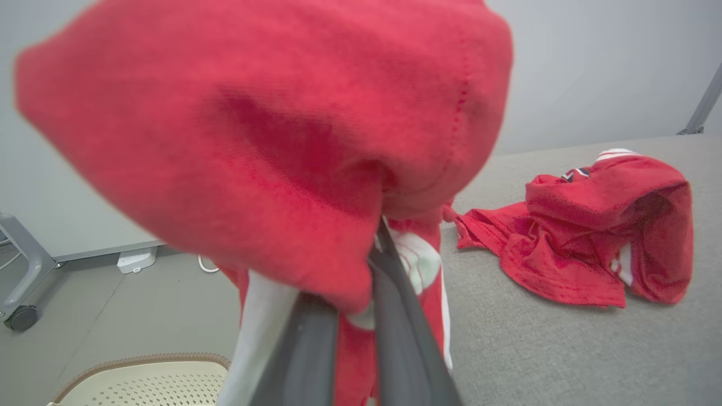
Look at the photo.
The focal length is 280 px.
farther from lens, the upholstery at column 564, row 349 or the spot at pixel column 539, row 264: the spot at pixel column 539, row 264
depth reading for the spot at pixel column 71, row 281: 78 cm
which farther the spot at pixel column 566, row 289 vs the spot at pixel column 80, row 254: the spot at pixel column 80, row 254
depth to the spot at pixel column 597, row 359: 19 cm
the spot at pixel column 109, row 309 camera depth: 70 cm
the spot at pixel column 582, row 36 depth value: 65 cm
